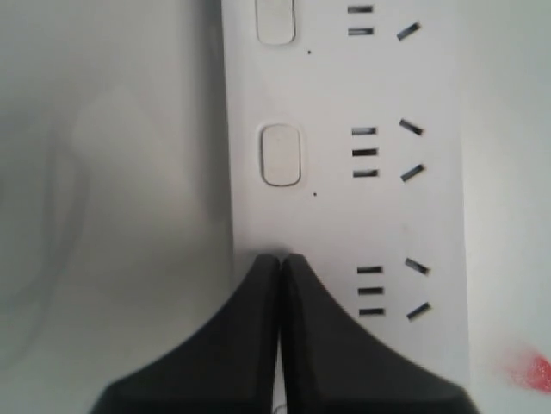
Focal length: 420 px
According to the wrist camera, the power strip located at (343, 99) sits relative to the claw's center line at 5.4cm up.
The side-to-side move that centers the gripper on the power strip is 1.9cm right.
The power strip lies ahead of the gripper tips, along the gripper axis, by 2.8cm.
